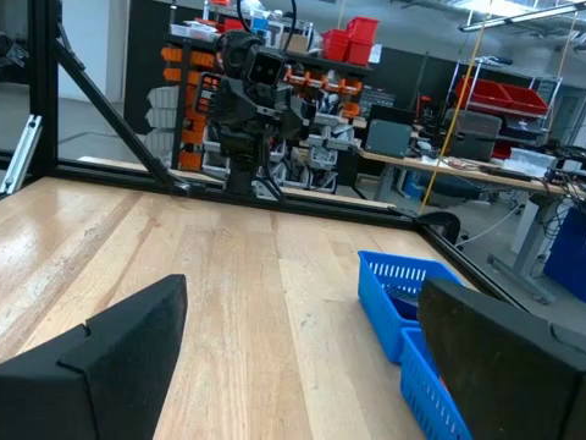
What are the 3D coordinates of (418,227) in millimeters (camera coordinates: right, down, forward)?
(249, 16, 817)

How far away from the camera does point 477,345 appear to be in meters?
0.08

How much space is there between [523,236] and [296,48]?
88.89 inches

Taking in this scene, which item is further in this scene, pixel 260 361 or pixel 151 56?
pixel 151 56

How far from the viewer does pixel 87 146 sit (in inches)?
129.05

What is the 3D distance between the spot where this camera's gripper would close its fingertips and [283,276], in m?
0.41

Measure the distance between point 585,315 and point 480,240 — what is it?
1.03 m

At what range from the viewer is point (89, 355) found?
0.196ft

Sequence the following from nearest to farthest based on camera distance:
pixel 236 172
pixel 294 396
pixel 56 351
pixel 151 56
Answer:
pixel 56 351 → pixel 294 396 → pixel 236 172 → pixel 151 56

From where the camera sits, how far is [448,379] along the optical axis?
94mm

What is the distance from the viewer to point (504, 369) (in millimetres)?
75

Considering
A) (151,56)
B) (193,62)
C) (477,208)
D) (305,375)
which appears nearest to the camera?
(305,375)

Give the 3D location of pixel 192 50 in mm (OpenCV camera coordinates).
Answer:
(-635, -1059, 2427)

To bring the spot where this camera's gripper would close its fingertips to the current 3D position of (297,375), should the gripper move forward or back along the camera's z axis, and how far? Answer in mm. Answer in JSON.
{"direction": "forward", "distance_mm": 240}

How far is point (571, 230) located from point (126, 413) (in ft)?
11.65

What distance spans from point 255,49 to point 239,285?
335mm

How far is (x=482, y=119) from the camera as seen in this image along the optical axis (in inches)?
129.96

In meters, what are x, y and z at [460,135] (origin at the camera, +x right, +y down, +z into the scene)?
(1.287, -0.657, 3.160)

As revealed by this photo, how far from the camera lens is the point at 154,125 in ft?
8.79

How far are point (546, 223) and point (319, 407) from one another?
3.04 m

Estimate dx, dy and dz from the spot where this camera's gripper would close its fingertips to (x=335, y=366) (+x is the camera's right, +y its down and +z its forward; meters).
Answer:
(0.037, 0.118, 0.264)

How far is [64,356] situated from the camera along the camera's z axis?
5.9cm

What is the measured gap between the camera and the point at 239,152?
2.388 feet

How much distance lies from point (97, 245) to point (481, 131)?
11.170ft

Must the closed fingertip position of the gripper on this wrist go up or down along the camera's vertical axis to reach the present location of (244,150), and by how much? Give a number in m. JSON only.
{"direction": "up", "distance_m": 0.146}

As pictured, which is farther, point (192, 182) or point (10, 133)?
point (10, 133)

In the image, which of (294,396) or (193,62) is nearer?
(294,396)
